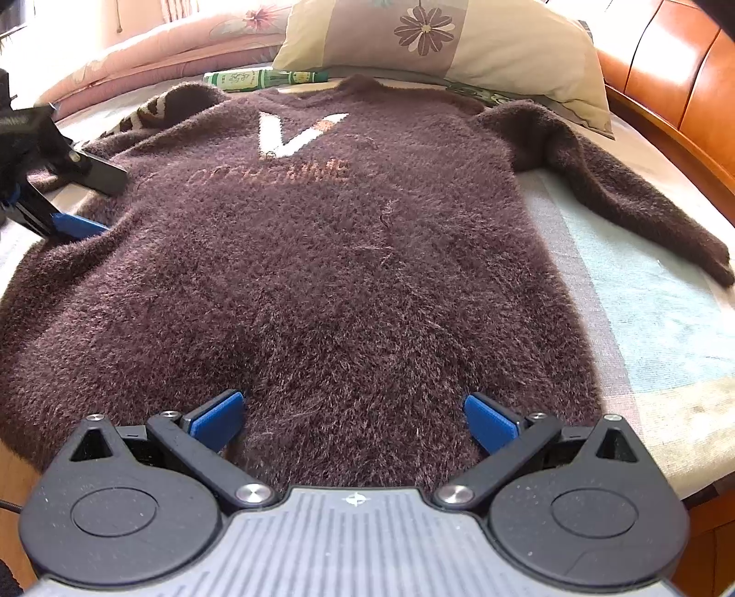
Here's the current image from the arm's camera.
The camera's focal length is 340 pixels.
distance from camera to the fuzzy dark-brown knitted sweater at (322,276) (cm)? 18.6
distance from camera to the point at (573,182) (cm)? 25.9
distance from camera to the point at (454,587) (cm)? 3.5
